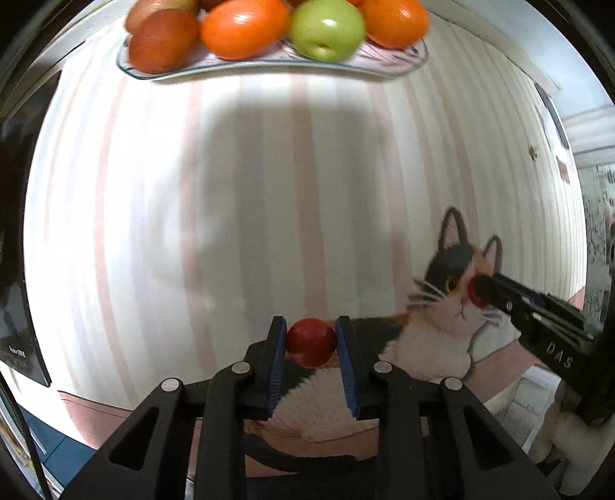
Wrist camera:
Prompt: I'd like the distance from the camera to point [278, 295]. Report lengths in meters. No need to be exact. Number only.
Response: 0.16

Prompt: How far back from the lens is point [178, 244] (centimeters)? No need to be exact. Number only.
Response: 14

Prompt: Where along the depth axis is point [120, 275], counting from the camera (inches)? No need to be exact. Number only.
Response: 5

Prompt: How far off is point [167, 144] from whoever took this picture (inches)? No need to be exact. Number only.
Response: 5

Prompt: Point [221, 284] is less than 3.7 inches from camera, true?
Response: No

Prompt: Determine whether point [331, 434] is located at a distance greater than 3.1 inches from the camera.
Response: Yes

